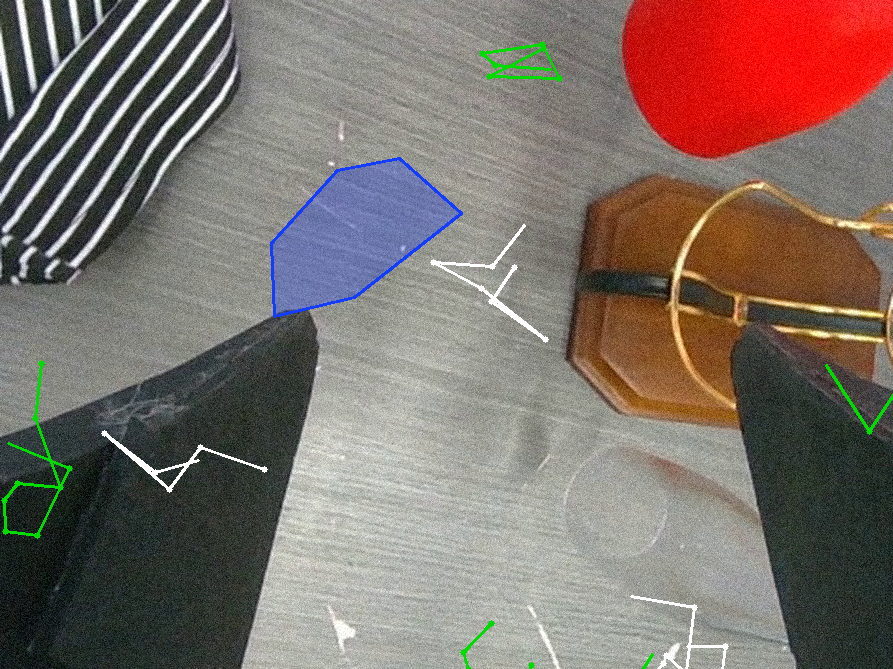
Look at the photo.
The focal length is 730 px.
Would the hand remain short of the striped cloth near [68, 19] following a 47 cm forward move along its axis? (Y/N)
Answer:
N
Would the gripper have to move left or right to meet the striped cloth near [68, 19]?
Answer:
left
